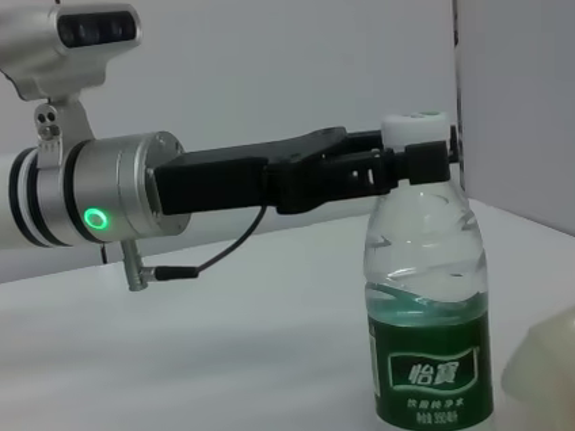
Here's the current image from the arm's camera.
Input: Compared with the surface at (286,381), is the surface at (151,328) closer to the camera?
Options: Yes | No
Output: No
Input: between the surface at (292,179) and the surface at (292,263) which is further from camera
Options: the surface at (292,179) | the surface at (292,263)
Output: the surface at (292,263)
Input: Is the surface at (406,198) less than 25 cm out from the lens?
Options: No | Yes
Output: No
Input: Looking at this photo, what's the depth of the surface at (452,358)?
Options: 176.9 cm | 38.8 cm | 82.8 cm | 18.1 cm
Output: 38.8 cm
